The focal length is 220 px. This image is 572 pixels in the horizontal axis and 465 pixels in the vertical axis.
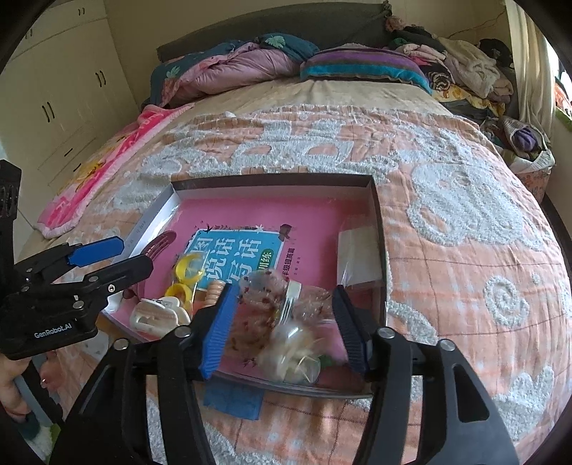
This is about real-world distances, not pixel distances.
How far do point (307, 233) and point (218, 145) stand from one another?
338mm

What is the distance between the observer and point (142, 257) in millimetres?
130

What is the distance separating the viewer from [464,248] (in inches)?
7.40

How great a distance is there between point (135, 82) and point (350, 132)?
2840 mm

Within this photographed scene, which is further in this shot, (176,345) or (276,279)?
(276,279)

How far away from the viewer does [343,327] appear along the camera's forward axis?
0.094m

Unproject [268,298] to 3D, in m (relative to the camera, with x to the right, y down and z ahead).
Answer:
(-0.012, 0.050, 0.169)

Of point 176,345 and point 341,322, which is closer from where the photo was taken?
point 176,345

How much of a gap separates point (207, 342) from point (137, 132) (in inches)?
39.10

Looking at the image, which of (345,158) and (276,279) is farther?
(345,158)

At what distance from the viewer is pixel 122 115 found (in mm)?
1812

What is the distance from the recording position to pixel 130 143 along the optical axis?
0.671 meters

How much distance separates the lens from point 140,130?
0.702 meters

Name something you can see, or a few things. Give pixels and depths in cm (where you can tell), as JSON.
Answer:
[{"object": "maroon clip", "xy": [160, 245], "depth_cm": 25.0}, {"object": "shallow box", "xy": [379, 229], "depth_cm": 18.9}, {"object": "empty clear bag", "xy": [358, 257]}, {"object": "blue scrap", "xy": [234, 396], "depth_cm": 12.5}]

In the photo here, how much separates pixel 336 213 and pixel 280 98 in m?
0.632

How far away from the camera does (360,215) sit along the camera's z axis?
24.3 cm

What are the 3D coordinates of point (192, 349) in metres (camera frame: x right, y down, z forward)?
(-0.035, 0.043, 0.070)

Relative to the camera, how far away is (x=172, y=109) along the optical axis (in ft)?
3.075
